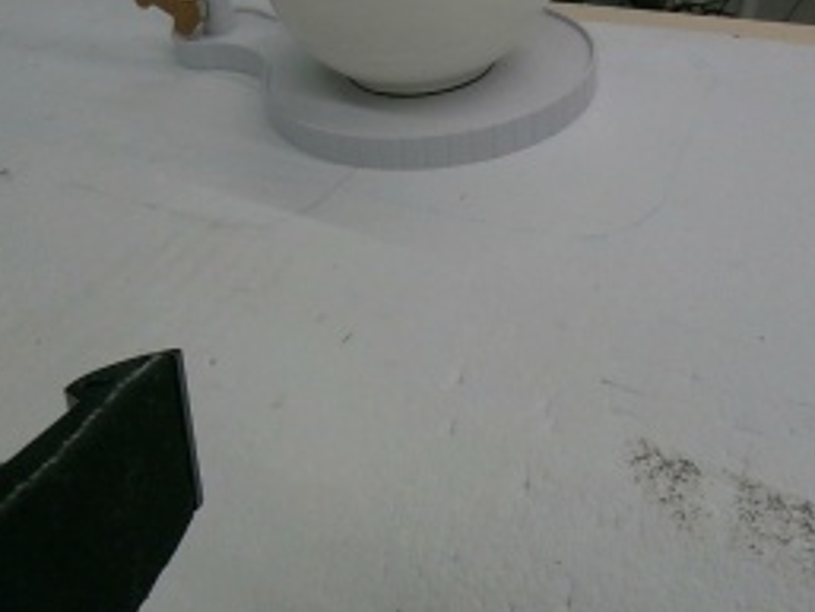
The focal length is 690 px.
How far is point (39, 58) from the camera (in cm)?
43.1
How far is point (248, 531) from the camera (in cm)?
18.0
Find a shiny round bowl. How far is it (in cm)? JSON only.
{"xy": [410, 30], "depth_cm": 27.5}
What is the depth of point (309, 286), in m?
0.249
